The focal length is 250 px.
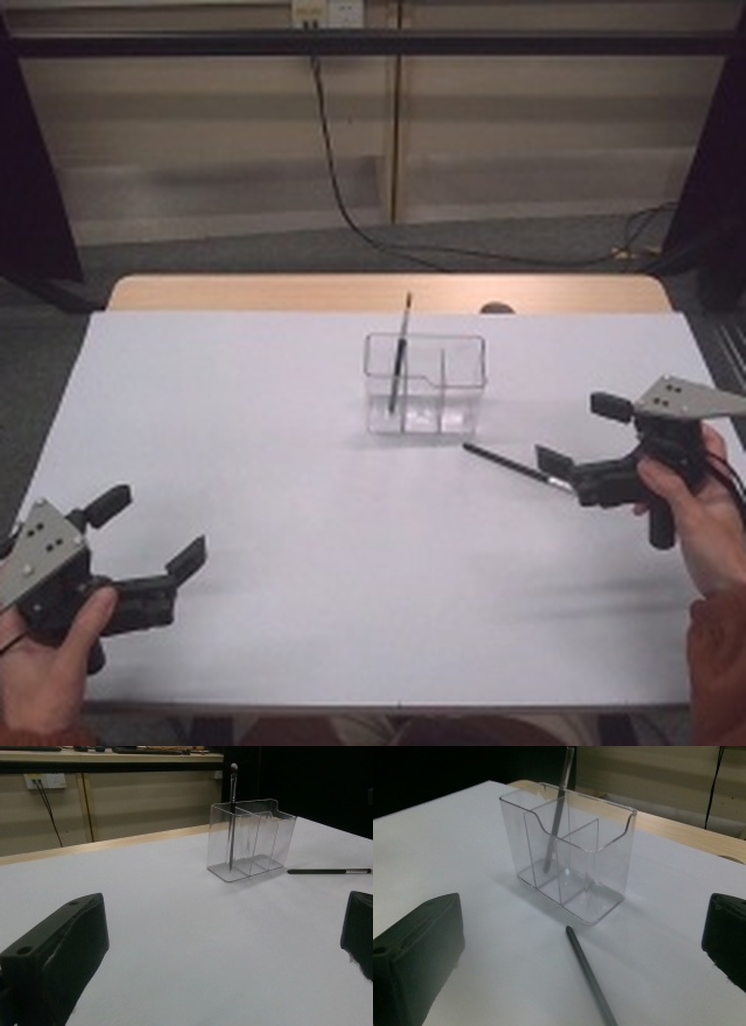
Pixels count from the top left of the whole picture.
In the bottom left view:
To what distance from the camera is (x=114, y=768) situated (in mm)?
1075

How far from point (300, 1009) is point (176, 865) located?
0.274 metres

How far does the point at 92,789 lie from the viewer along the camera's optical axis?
139.2 cm

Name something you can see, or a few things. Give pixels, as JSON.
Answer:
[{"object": "clear plastic organizer", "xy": [251, 837]}]

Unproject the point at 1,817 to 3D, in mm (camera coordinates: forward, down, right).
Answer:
(1226, -320, -865)

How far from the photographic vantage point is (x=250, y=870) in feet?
1.241

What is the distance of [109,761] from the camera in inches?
42.72

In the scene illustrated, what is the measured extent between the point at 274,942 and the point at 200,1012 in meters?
0.114

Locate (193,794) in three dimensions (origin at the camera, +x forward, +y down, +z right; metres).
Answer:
(1.731, -0.627, 0.054)

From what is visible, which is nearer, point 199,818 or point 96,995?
point 96,995

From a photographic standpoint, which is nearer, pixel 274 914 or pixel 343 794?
pixel 274 914

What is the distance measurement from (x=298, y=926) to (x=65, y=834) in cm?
141.6

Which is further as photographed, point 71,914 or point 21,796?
point 21,796

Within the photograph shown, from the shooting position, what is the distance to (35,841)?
1.350 metres

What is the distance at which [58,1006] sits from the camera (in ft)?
0.208

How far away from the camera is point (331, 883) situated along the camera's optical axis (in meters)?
0.378

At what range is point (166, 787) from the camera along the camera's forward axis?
1605mm

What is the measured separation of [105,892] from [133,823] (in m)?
1.341
